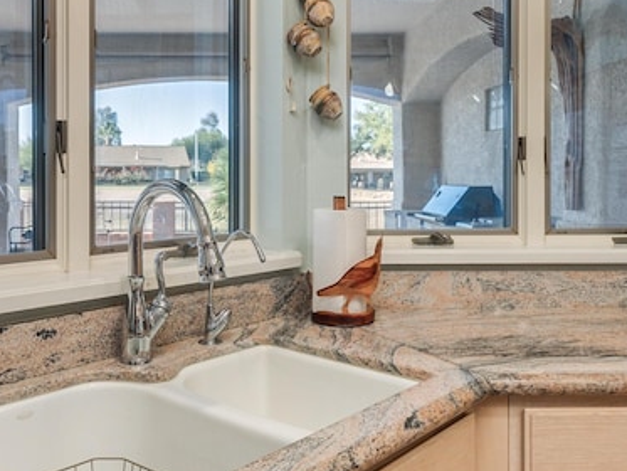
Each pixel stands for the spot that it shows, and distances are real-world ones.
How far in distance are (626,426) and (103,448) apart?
0.98 metres

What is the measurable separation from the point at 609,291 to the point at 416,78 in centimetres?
84

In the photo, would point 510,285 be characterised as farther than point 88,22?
Yes

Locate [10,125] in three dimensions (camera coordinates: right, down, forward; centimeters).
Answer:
(-66, -24, 132)

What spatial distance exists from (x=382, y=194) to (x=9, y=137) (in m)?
1.07

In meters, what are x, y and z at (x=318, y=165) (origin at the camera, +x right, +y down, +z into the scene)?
(0.01, -0.20, 1.81)

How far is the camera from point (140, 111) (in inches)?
61.1

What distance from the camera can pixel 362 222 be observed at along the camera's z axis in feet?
5.15

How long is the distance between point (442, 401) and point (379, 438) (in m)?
0.20

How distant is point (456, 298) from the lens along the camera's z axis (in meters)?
1.82

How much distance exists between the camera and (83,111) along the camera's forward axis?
1389 millimetres

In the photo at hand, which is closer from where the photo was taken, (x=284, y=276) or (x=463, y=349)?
(x=463, y=349)

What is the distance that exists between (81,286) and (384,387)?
625 mm

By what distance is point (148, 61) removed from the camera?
1564mm

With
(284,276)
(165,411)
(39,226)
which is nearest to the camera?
(165,411)

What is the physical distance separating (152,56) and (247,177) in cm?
43

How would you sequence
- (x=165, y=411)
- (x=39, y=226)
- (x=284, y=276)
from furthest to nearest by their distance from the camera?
(x=284, y=276)
(x=39, y=226)
(x=165, y=411)

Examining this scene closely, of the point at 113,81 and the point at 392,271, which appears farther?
the point at 392,271

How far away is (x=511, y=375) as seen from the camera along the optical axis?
1.19 m

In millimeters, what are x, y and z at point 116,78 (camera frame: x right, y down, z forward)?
(-485, -388, 1497)

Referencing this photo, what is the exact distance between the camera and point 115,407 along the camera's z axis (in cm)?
116

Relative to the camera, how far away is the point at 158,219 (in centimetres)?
162

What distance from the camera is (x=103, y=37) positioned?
1.46 m
